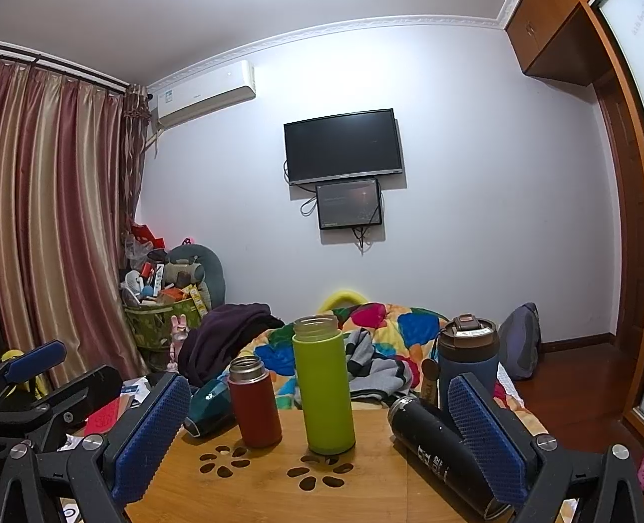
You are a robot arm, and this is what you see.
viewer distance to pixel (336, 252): 202 centimeters
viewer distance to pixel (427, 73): 177 centimeters
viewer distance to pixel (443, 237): 186 centimeters
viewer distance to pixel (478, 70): 169 centimeters
